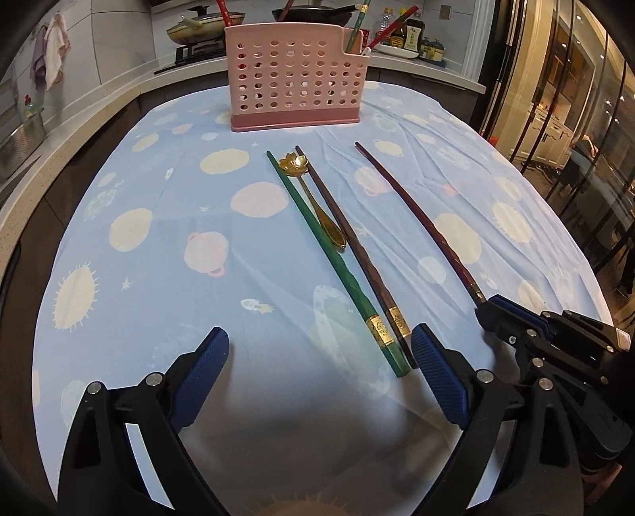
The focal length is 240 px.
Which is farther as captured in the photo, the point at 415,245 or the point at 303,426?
the point at 415,245

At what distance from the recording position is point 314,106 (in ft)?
0.904

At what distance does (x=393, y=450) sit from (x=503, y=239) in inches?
8.30

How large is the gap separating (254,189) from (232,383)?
6.13 inches

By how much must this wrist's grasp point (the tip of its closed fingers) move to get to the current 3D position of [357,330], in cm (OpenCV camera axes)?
(2.3, 0.7, 0.4)

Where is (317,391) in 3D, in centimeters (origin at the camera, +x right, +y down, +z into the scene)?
(0.0, 6.9, 11.3)

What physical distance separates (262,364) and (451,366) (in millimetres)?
93

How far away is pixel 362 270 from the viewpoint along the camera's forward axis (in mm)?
159

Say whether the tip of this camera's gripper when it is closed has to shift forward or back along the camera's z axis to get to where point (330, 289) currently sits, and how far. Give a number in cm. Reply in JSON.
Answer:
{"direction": "forward", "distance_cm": 1.9}

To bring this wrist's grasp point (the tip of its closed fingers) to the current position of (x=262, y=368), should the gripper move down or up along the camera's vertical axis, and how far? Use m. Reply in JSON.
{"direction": "down", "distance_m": 0.024}

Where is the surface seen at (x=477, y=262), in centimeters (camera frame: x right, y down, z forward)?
(13.1, 0.4, 17.1)

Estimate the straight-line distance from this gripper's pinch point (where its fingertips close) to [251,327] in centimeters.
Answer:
3.8

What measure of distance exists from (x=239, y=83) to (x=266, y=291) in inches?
9.80

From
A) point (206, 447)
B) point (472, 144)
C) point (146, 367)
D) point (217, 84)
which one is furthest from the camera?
point (217, 84)

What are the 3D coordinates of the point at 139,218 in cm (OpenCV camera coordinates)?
(-16.1, -3.5, 17.5)

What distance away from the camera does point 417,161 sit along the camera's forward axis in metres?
0.255

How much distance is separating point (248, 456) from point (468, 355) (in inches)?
5.54

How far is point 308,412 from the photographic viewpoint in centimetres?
10.6

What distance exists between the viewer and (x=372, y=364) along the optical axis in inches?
4.83

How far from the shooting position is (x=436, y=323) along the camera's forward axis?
0.454 ft

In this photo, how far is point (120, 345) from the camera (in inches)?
4.43

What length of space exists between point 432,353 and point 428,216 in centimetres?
14.2

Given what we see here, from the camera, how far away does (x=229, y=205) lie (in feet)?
0.618

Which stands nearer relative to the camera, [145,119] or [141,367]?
[141,367]

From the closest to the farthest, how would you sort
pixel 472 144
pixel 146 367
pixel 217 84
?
pixel 146 367
pixel 472 144
pixel 217 84

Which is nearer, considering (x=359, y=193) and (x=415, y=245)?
(x=415, y=245)

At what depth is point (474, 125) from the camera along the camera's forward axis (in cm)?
85.1
